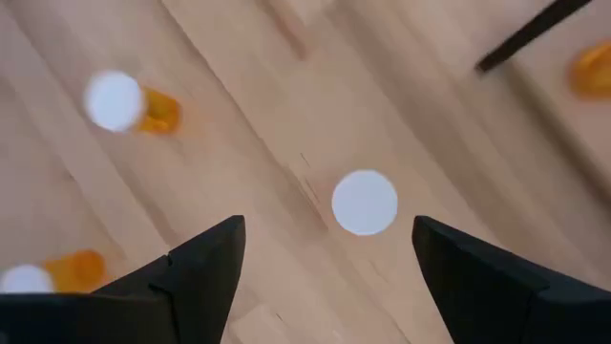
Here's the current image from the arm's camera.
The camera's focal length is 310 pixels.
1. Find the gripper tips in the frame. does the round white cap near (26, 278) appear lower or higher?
The round white cap near (26, 278) is lower in the frame.
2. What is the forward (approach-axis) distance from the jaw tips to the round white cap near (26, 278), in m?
0.110 m from the fingertips.
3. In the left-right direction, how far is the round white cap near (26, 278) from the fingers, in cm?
24.1 cm to the left to line up with the round white cap near (26, 278).
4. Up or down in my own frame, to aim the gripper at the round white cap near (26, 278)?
To aim directly at the round white cap near (26, 278), the end effector must shift, in its own frame, down.
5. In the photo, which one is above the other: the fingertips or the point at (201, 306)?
The fingertips appear above the point at (201, 306) in the photo.
